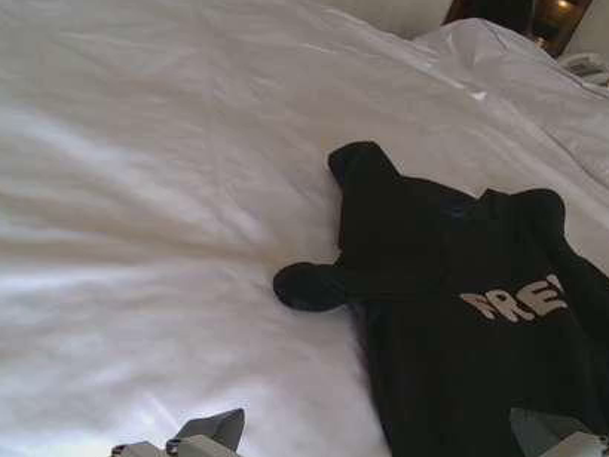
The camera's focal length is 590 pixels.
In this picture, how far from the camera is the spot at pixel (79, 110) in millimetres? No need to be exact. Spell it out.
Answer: five hundred seventy-three millimetres
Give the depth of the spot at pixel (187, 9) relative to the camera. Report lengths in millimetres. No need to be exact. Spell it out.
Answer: one thousand five millimetres
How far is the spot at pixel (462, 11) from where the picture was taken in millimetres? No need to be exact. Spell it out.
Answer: three thousand five hundred fifteen millimetres
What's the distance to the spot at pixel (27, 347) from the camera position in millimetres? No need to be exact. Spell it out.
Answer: three hundred twenty-one millimetres
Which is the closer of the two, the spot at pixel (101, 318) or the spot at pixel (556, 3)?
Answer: the spot at pixel (101, 318)
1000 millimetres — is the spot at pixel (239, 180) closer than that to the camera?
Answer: yes
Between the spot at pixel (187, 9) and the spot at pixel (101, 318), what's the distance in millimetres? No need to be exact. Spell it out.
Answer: seven hundred seventy-two millimetres
